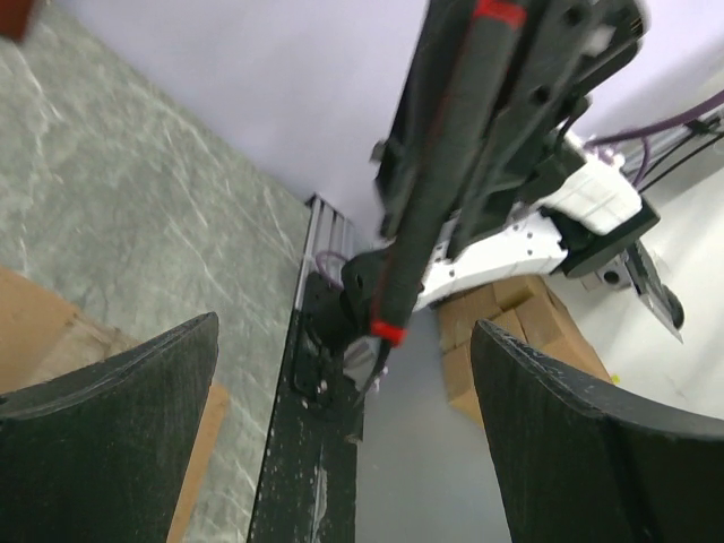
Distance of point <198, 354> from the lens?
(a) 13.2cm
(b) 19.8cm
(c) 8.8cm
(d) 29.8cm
a

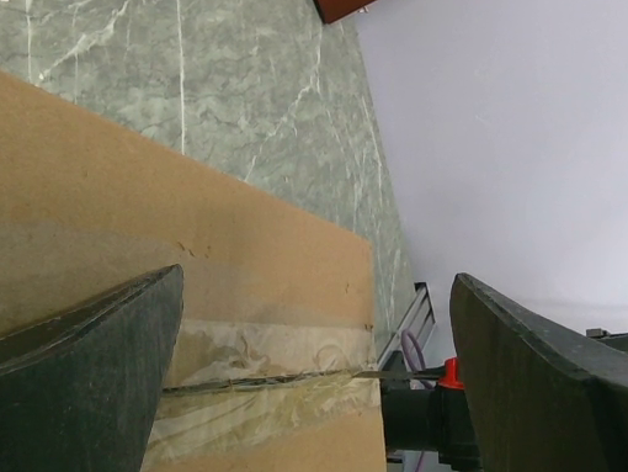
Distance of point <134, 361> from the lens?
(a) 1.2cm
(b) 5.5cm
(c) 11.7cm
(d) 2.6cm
c

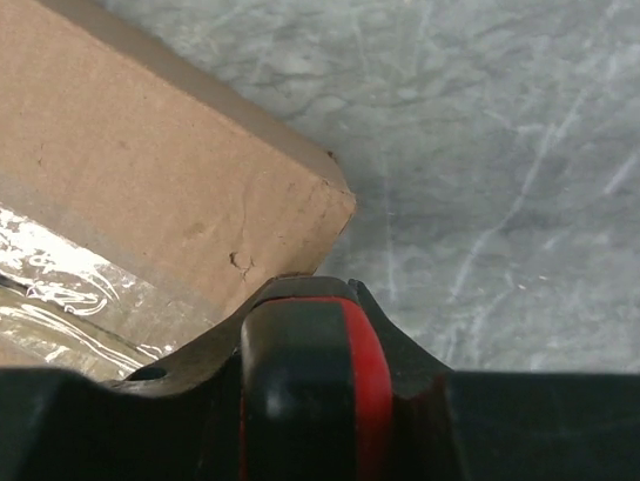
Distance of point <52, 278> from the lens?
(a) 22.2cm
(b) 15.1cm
b

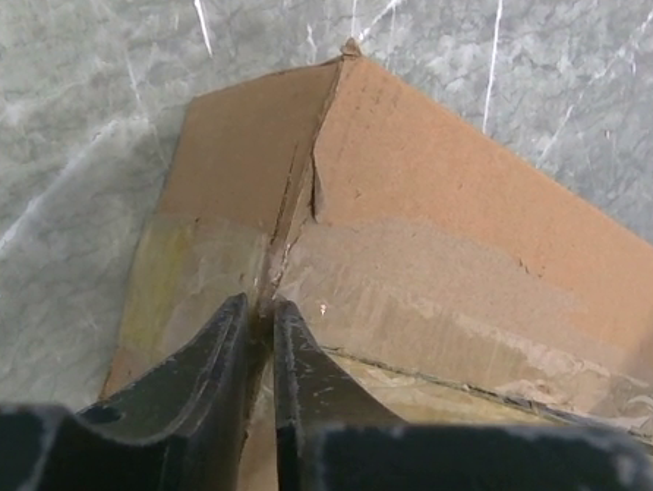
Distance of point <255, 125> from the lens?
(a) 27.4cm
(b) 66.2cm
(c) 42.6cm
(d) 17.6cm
d

